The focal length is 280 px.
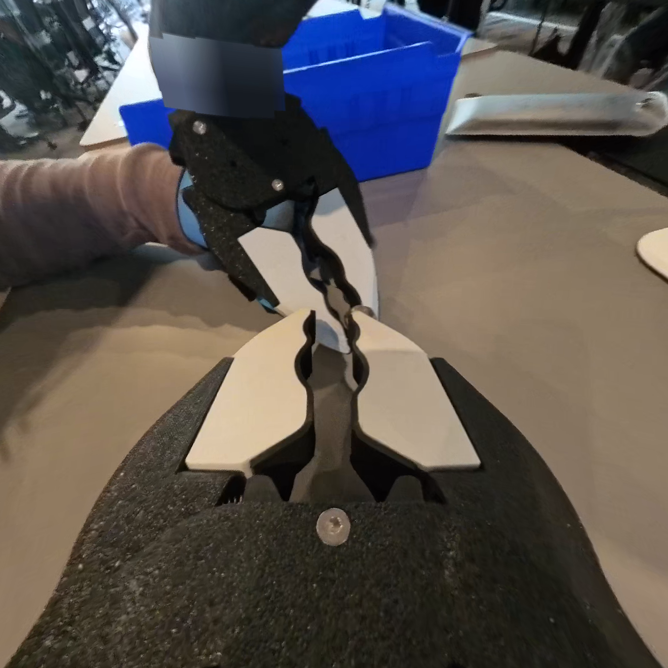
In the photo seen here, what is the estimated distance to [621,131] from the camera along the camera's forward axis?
0.285m

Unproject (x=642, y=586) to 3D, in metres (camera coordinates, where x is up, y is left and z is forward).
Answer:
(-0.100, -0.123, 0.111)

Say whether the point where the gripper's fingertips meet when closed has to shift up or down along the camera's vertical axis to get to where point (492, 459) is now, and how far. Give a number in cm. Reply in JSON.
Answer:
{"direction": "down", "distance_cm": 3.8}

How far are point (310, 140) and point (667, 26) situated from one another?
82.46 inches

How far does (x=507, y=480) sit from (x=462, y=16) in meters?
3.753

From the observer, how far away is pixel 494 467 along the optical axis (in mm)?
62

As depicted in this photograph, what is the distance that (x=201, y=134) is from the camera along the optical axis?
5.34 inches

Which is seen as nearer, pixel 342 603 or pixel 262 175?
pixel 342 603

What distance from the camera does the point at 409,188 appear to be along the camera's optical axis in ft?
0.958

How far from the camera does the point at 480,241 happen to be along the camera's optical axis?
23.5 cm

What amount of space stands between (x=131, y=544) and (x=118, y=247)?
0.901 ft

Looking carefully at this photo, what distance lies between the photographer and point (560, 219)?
240 mm

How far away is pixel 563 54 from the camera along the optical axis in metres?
1.616

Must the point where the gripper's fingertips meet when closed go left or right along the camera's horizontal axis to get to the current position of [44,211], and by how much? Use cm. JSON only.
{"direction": "left", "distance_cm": 22.2}

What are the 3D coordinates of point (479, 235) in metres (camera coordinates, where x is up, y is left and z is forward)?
(0.084, -0.124, 0.239)

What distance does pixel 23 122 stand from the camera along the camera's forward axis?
118.90 inches

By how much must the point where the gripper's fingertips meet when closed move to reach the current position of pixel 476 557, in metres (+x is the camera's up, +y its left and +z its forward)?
(-0.046, -0.023, -0.098)

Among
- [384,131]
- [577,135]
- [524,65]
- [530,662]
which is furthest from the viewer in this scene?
[524,65]

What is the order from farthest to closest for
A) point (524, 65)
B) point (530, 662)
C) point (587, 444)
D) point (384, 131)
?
1. point (524, 65)
2. point (384, 131)
3. point (587, 444)
4. point (530, 662)

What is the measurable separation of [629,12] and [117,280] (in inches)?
101.39

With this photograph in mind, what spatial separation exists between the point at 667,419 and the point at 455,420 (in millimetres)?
159

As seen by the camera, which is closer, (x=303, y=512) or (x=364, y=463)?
(x=303, y=512)

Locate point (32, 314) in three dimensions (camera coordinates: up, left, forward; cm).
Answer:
(1.7, 26.2, 24.3)

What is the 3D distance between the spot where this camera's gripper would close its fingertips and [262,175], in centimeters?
8.1

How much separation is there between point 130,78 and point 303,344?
3.219 feet

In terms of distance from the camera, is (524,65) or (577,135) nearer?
(577,135)

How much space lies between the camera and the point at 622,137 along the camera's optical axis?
0.301 meters
